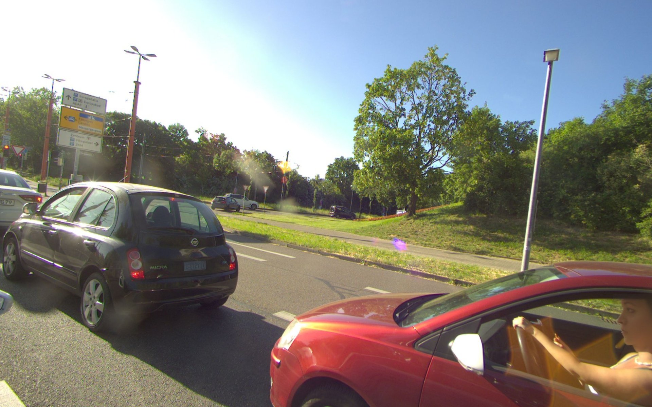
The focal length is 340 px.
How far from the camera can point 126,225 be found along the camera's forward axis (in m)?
3.54

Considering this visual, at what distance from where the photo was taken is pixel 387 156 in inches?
771

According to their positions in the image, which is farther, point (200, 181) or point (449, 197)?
point (200, 181)

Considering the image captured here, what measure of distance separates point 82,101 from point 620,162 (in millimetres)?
30544

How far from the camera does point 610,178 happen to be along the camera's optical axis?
669 inches

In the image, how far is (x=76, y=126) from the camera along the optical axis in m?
19.9

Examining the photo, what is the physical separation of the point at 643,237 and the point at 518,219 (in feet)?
17.5

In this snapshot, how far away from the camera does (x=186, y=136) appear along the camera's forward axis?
7334cm

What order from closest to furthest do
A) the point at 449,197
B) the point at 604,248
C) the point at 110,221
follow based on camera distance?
the point at 110,221, the point at 604,248, the point at 449,197

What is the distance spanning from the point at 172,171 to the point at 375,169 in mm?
57237

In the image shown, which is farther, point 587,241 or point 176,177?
point 176,177

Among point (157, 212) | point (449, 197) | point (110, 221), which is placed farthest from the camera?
point (449, 197)

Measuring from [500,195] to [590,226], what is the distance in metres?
4.71

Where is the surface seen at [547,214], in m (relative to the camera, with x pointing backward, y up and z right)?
(-18.78, -0.09, 12.35)

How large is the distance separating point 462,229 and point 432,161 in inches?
249

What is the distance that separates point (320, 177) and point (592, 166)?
37.5 m

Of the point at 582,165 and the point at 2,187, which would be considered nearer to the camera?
the point at 2,187

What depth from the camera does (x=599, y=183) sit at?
17775 mm

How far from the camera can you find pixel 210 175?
243 feet

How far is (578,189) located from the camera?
17.7 m

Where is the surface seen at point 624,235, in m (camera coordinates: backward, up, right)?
(-15.75, -1.04, 13.97)

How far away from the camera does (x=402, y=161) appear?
21190mm

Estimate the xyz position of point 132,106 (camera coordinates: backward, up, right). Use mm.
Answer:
(-29197, 8891, -16993)
